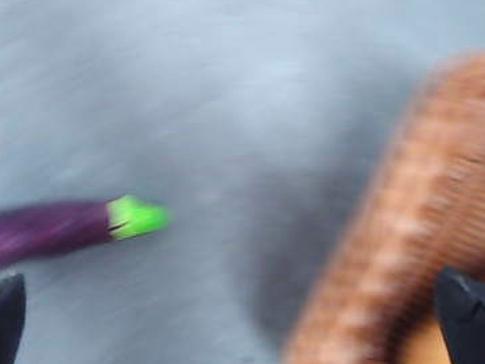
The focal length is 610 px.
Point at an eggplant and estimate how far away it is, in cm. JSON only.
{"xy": [8, 244], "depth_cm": 36.5}
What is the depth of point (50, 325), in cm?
37.3
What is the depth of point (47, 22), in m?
0.473
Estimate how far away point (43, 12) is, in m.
0.477
